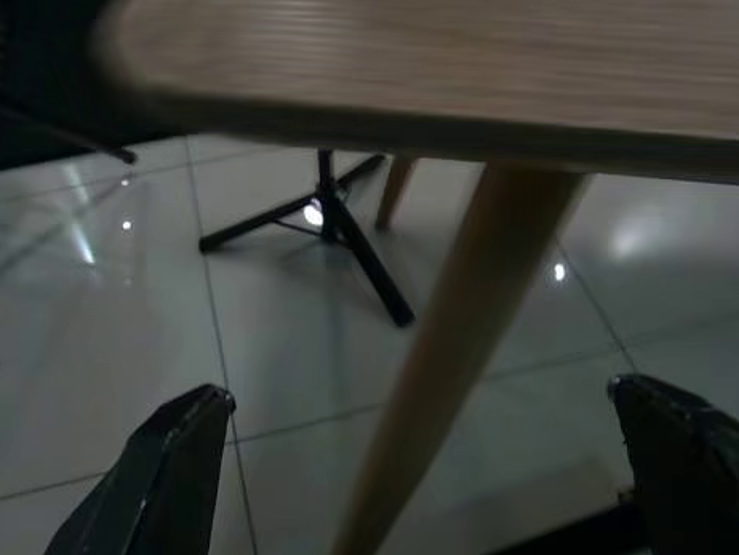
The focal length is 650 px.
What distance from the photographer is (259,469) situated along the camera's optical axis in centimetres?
81.6

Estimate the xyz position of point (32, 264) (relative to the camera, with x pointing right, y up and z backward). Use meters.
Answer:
(-0.522, 0.019, -1.002)

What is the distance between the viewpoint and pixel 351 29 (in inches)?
5.94

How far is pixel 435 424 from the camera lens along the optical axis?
364 millimetres

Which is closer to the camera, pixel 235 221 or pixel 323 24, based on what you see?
pixel 323 24

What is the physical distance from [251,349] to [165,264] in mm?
217

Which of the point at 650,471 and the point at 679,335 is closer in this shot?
the point at 650,471

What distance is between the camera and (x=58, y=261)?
3.310 feet

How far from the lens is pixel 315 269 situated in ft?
3.237

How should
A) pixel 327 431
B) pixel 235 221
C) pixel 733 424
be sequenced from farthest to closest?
1. pixel 235 221
2. pixel 327 431
3. pixel 733 424

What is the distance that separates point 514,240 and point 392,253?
766 mm

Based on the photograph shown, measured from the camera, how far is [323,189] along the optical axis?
96.2 cm

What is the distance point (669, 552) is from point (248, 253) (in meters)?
0.951

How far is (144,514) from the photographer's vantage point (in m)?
0.073

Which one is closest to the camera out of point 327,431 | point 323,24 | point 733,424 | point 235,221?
point 733,424

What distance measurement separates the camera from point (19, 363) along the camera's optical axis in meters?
0.894

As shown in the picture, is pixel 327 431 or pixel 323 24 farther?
pixel 327 431

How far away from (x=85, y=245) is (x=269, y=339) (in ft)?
1.170

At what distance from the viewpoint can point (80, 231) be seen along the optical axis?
1.048m

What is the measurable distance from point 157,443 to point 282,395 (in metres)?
0.802

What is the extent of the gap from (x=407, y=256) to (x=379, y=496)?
0.595m

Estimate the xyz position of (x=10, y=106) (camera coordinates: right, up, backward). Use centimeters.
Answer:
(-46.5, 22.1, -84.4)

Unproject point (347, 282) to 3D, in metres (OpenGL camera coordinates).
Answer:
(-0.032, -0.009, -0.973)
